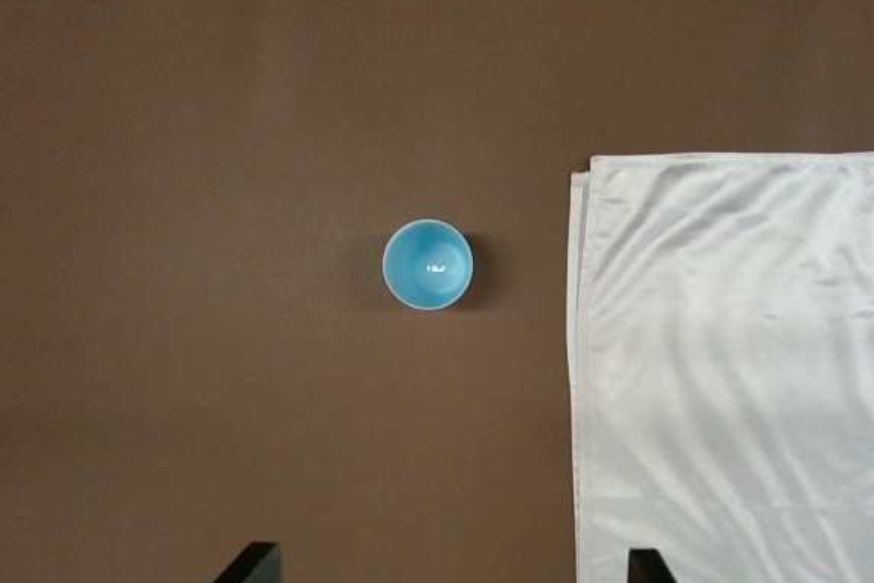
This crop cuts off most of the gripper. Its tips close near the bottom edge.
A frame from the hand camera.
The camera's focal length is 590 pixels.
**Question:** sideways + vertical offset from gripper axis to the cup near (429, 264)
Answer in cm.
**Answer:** 5.3 cm to the left / 11.0 cm up

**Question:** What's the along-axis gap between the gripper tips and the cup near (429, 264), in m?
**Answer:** 0.429 m

